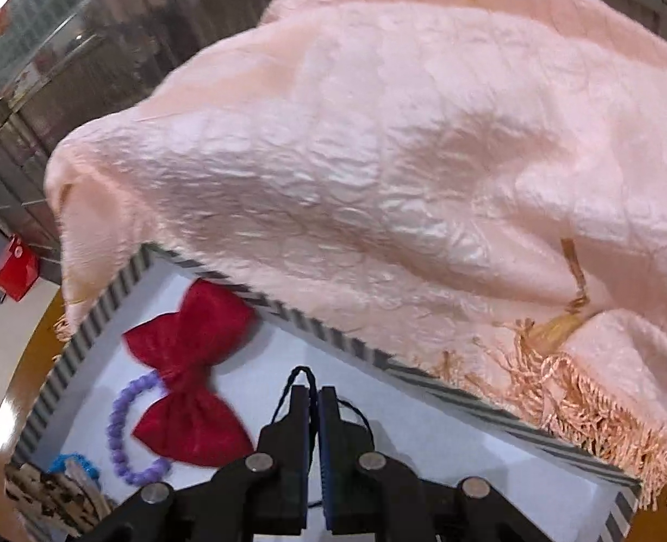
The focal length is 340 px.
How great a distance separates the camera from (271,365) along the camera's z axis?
178 mm

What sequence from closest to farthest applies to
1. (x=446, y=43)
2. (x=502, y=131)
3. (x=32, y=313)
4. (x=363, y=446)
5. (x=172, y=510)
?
(x=172, y=510)
(x=363, y=446)
(x=502, y=131)
(x=446, y=43)
(x=32, y=313)

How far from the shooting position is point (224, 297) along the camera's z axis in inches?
7.04

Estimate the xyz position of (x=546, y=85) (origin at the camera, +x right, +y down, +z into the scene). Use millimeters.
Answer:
(129, -115, 147)

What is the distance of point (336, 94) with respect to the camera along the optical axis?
0.14 meters

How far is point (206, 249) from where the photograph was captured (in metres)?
0.23

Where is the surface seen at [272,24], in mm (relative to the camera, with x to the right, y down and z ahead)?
(-48, -226, 238)

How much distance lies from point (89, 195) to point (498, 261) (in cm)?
27.9

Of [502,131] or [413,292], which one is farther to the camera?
[413,292]

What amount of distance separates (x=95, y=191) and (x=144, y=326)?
129mm

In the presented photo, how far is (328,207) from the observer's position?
14.5cm

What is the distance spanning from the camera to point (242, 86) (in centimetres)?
15.2

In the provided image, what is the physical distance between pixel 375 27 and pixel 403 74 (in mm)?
79

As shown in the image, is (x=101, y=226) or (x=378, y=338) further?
(x=101, y=226)

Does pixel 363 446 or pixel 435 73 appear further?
pixel 435 73

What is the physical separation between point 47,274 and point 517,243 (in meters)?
2.56

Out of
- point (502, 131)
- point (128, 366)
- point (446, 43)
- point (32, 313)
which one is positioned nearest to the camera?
point (502, 131)

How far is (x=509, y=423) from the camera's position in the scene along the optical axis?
0.376ft

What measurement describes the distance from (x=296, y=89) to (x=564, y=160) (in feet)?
0.45

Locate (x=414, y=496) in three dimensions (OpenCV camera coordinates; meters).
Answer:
(0.019, 0.049, 0.060)

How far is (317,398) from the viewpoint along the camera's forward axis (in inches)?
4.39

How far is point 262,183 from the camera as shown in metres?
0.15

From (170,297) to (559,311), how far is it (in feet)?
0.83
